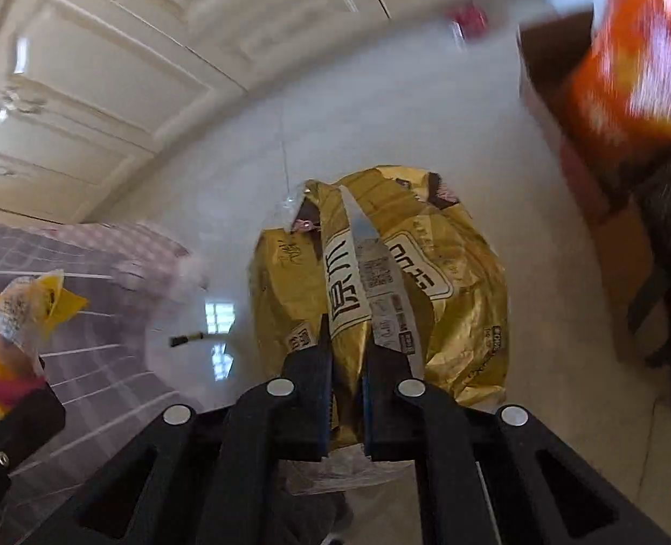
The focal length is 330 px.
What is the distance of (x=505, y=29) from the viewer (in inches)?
21.25

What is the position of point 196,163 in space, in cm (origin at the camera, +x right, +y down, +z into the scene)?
(-44.0, -33.2, 94.1)

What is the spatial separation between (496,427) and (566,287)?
56.1 cm

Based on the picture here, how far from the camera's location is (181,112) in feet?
2.533

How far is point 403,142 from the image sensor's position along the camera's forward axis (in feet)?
2.115

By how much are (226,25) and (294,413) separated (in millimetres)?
731

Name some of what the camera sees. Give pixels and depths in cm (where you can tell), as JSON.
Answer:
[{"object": "yellow wrapper", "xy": [15, 334]}, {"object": "gold snack bag", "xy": [398, 286], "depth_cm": 10.8}]

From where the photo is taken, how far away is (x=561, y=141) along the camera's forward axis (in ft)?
1.222

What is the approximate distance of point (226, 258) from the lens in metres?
0.841

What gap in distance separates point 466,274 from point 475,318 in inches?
0.63

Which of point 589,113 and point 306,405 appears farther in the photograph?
point 589,113

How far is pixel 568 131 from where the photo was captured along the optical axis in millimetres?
414

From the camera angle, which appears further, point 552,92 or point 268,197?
point 268,197

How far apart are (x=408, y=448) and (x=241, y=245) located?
2.625ft

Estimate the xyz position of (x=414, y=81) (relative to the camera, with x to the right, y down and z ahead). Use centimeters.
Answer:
(17.5, -42.4, 64.1)

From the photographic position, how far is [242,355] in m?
0.793

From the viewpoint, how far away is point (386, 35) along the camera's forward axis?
63.0 centimetres

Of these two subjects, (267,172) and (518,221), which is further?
(267,172)
